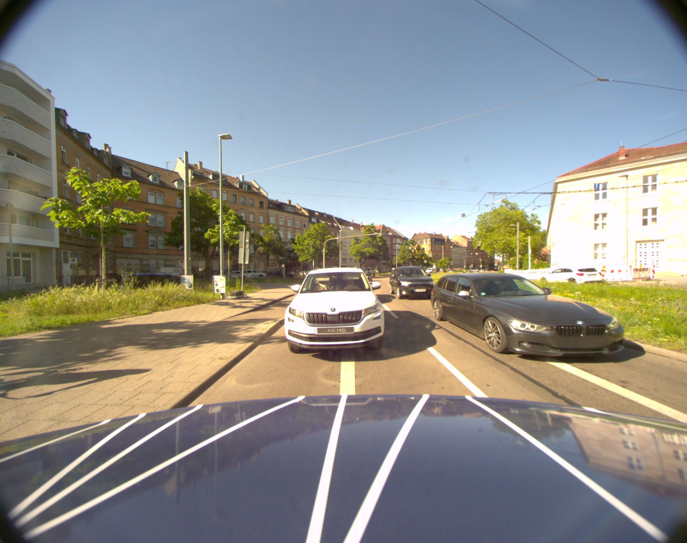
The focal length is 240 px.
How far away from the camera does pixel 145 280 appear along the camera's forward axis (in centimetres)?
1964

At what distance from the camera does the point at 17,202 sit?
20.0 metres

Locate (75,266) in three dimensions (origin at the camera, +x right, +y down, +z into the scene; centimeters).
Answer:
(-2987, -89, 2674)

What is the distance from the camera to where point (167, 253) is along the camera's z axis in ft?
134

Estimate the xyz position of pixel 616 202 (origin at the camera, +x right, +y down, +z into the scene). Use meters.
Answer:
(30.93, -8.18, 27.52)

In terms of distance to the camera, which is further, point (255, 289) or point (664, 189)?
point (664, 189)

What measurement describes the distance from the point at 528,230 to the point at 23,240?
76404 mm

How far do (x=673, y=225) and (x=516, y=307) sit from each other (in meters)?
37.5

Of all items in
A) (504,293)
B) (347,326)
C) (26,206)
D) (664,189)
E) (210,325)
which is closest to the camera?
(347,326)

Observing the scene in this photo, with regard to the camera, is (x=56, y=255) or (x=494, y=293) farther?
(x=56, y=255)

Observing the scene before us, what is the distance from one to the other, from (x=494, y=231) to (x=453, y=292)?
61.2 m

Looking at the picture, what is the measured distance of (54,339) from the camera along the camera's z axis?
556 centimetres

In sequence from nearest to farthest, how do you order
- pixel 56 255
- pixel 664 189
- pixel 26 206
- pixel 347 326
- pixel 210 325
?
1. pixel 347 326
2. pixel 210 325
3. pixel 26 206
4. pixel 56 255
5. pixel 664 189

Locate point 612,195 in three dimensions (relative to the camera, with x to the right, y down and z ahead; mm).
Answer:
(30750, -9068, 27687)

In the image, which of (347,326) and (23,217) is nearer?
(347,326)

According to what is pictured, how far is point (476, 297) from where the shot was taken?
527cm

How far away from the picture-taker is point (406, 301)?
12223 mm

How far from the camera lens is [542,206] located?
1620 cm

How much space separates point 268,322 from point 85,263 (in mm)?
34834

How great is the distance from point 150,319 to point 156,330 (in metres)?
1.72

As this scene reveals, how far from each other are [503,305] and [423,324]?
9.12ft

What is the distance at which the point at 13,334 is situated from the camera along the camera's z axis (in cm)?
586

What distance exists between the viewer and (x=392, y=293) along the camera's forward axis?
48.4 ft
